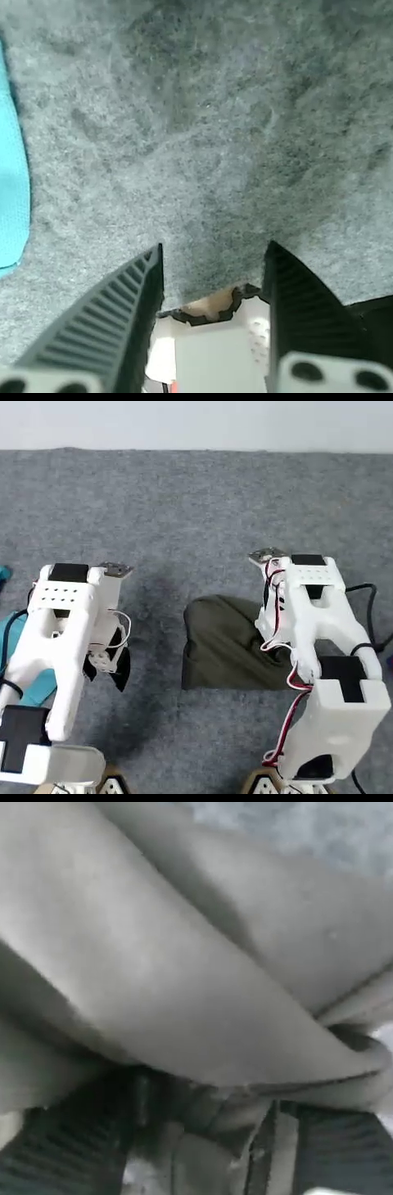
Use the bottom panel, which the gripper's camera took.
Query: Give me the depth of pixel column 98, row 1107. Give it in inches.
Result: 4.0 inches
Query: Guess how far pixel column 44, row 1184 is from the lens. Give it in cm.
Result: 8.2 centimetres
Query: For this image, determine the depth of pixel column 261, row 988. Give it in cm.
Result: 8.7 centimetres
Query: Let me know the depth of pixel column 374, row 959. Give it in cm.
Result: 8.9 centimetres
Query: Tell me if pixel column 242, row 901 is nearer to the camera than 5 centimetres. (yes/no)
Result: No
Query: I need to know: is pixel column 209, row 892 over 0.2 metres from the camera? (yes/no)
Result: No
